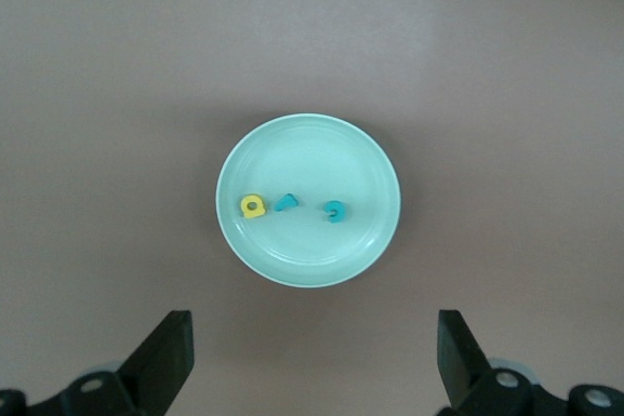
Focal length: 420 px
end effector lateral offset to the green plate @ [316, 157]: left by 19 mm
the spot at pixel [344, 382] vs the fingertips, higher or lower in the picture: lower
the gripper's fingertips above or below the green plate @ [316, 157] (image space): below
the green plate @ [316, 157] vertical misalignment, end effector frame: up by 40 mm
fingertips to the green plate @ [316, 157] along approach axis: 303 mm
